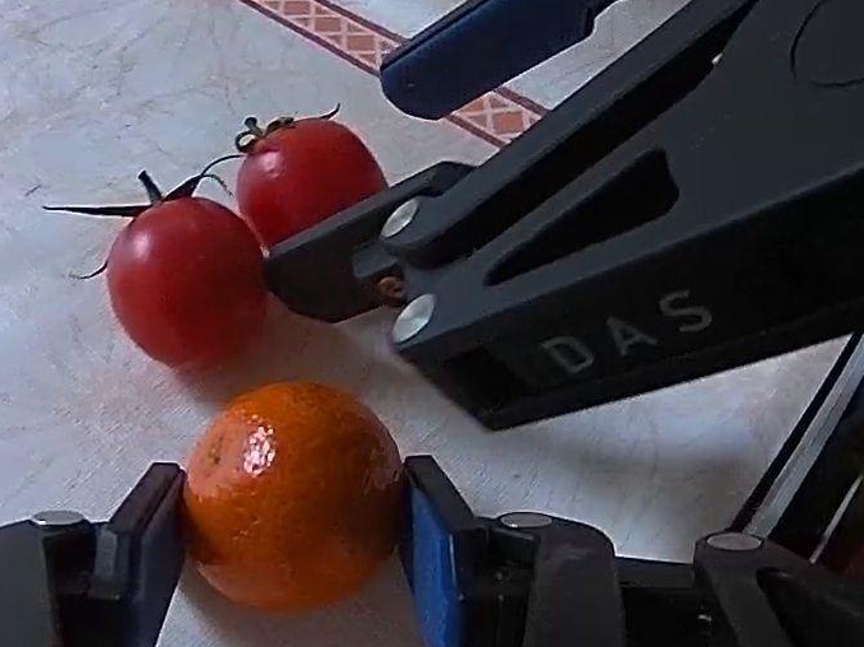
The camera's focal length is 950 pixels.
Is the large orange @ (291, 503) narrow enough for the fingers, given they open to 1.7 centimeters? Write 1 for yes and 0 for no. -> 0
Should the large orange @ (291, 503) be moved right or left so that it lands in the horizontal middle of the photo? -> right
